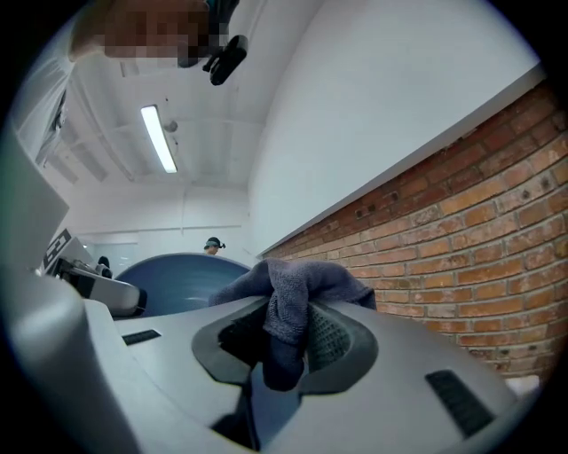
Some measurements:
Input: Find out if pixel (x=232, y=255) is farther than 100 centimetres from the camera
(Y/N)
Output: Y
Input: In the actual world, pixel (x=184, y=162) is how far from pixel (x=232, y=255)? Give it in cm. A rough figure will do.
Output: 232
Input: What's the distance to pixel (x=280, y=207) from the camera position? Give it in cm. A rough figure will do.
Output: 130
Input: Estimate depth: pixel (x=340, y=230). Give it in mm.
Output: 779
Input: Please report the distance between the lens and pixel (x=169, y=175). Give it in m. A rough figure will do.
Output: 2.51
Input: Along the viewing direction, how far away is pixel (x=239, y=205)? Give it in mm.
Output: 3276
